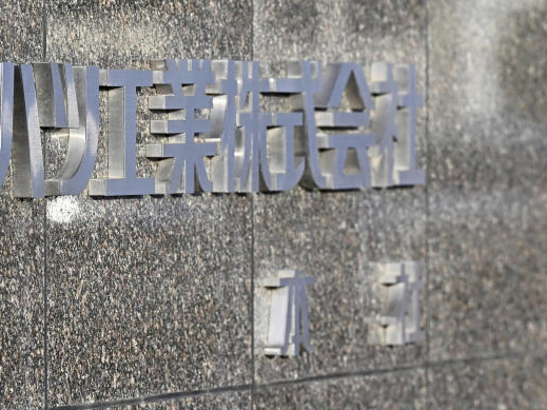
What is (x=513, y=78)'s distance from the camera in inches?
359

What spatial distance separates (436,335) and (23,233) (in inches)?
97.2

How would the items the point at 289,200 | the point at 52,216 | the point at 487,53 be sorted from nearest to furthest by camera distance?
the point at 52,216 → the point at 289,200 → the point at 487,53

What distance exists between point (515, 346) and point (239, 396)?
78.5 inches

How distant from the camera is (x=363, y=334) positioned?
805 centimetres

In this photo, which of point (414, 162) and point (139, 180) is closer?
point (139, 180)

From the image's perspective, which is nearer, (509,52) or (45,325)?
(45,325)

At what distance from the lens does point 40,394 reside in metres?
6.34

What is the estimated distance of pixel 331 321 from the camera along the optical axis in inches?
308

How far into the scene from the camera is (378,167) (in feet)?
26.4

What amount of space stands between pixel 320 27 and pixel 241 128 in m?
0.67

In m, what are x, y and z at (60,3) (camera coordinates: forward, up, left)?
(6.43, 0.38, 0.41)

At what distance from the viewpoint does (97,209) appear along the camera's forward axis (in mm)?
6554

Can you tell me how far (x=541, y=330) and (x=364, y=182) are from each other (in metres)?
1.58

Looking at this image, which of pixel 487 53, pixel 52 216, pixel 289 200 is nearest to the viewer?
pixel 52 216

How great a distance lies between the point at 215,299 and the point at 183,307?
17 cm

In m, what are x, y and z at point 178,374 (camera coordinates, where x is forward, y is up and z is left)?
(6.99, -0.35, 0.20)

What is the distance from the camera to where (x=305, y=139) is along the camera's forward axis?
24.7 ft

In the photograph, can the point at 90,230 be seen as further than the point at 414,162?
No

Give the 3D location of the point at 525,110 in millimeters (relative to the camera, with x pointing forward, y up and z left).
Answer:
(9209, 260, -690)

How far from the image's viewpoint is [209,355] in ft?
23.4

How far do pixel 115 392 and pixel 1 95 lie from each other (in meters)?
0.90

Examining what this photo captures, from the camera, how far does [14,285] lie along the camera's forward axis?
6.21 metres
